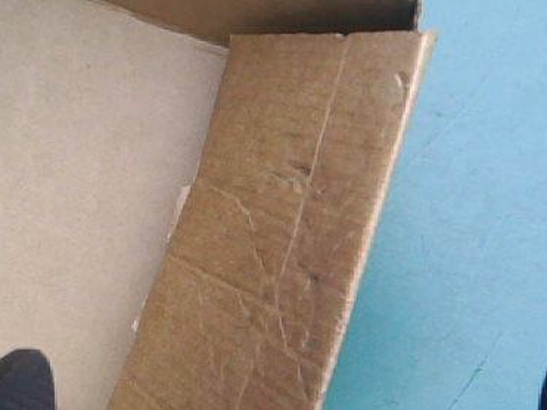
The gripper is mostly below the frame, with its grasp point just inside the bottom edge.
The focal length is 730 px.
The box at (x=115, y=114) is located 21.0 cm from the end effector's fingertips.
